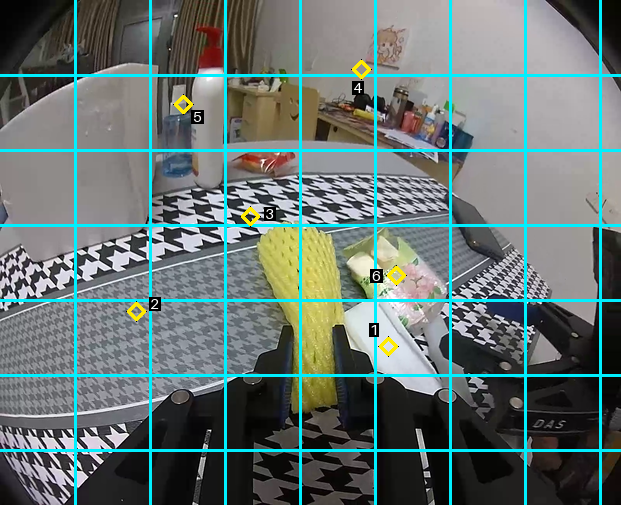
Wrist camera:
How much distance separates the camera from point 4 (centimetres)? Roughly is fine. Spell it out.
One hundred seventeen centimetres
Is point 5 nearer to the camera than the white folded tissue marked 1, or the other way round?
The white folded tissue marked 1
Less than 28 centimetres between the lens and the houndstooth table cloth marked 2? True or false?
True
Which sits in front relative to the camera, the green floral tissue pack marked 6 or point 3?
The green floral tissue pack marked 6
